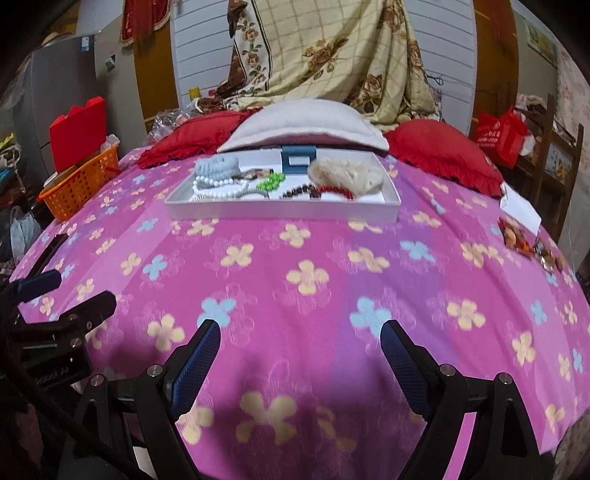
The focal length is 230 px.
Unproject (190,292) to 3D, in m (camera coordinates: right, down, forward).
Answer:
(-0.111, 0.031, 0.217)

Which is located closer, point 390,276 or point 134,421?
point 134,421

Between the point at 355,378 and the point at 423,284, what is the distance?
4.87 inches

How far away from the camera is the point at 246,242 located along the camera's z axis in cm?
26.9

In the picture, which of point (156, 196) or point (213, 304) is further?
point (156, 196)

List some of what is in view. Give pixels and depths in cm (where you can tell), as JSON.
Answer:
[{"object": "small blue box", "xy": [298, 159], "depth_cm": 39.1}, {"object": "pale blue knitted band", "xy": [218, 166]}, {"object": "white bead necklace", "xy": [218, 188]}, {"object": "grey pillow", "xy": [302, 125], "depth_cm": 48.2}, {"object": "shallow white tray", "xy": [280, 214], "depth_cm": 29.3}, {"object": "pink flowered blanket", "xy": [295, 277], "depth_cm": 22.6}]

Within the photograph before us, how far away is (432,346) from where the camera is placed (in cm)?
16.1

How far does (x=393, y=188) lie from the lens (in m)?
0.295

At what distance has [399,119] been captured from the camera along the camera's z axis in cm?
87.2

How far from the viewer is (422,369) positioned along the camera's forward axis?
7.0cm

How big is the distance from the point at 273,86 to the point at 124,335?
113.6 cm

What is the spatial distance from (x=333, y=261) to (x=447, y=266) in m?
0.138

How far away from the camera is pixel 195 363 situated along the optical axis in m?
0.080

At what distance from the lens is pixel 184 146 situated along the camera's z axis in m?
0.559

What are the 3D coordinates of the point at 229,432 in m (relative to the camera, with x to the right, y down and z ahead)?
(-0.048, 0.121, 0.123)

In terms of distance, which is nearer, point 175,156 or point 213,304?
point 213,304

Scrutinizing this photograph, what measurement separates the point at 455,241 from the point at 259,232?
0.872 ft

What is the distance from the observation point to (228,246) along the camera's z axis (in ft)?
0.872
